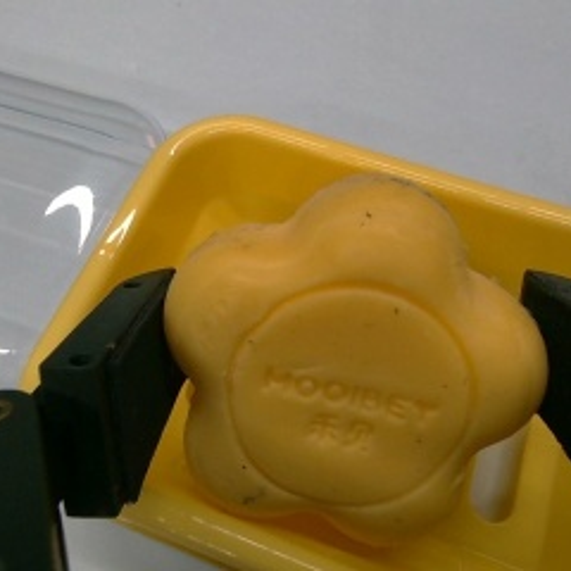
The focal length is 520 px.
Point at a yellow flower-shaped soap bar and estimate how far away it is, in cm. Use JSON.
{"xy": [358, 350], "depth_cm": 6.9}
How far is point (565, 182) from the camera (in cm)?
16.3
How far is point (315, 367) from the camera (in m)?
0.070
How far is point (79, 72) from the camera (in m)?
0.182
